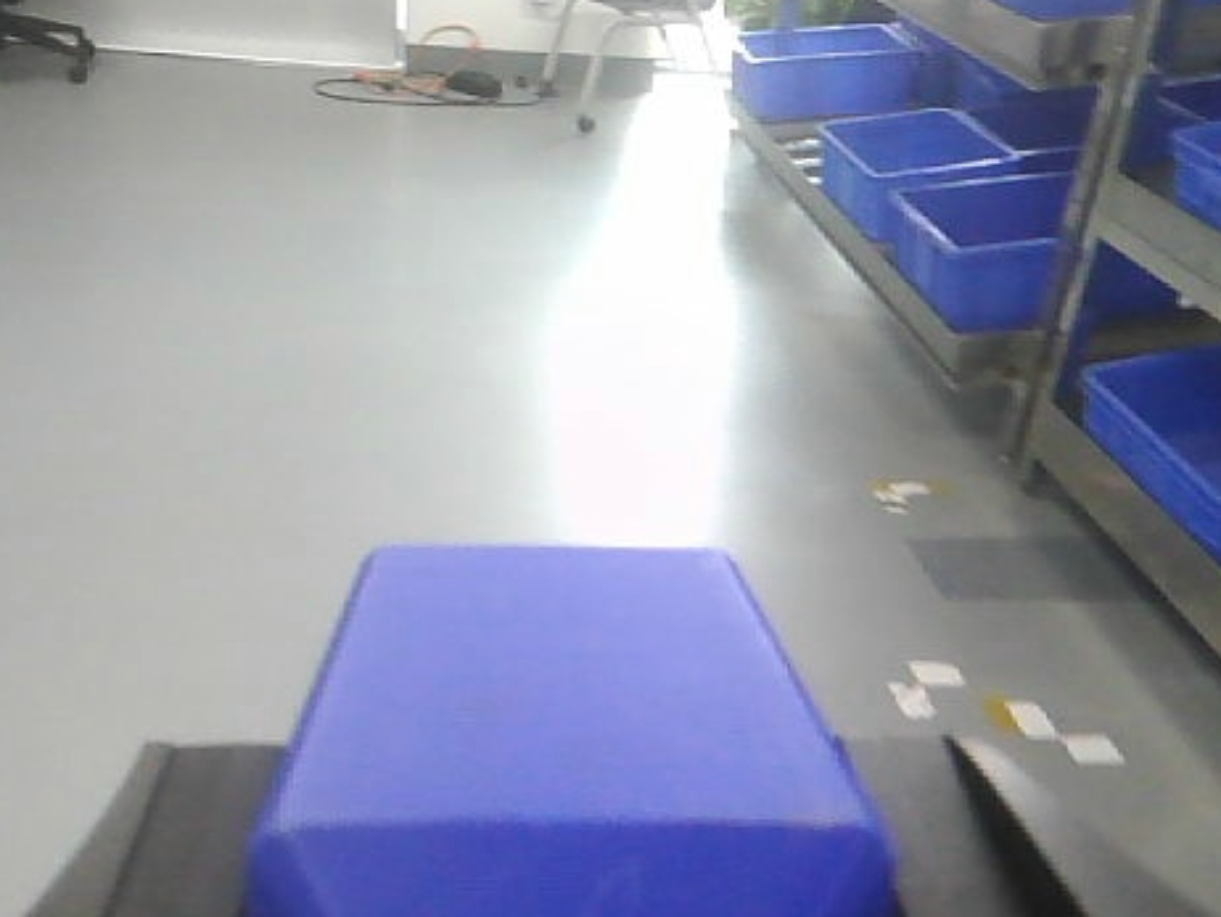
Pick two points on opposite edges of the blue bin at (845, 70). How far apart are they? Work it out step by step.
True size ≈ 47.0 cm
Edge pixels: (732, 78), (917, 66)
Size in the image = √((917 − 732)² + (78 − 66)²) = 185 px
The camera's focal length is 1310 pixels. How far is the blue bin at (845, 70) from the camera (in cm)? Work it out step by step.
Depth = focal length × true size ÷ size in the image = 1310 × 47.0 ÷ 185 = 332.8 cm
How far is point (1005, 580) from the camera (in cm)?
205.4
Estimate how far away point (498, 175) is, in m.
3.556
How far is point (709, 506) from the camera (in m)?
2.150
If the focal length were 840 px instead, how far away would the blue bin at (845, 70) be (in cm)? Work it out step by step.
Depth = focal length × true size ÷ size in the image = 840 × 47.0 ÷ 185 = 213.4 cm
